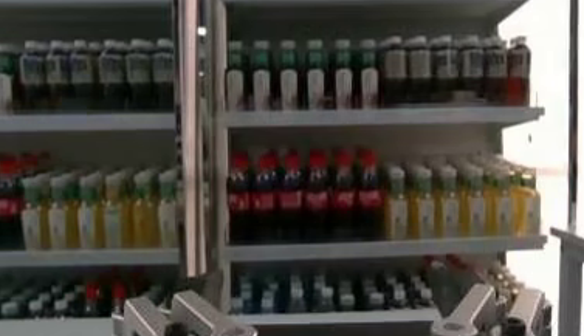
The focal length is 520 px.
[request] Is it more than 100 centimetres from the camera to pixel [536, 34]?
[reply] Yes.
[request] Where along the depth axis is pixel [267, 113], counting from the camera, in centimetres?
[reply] 136.8
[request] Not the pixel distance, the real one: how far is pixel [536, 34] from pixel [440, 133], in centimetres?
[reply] 53.1
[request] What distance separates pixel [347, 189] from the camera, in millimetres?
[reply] 1381
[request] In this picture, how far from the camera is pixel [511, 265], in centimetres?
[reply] 173.7
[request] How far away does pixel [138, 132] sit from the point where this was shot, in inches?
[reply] 66.7
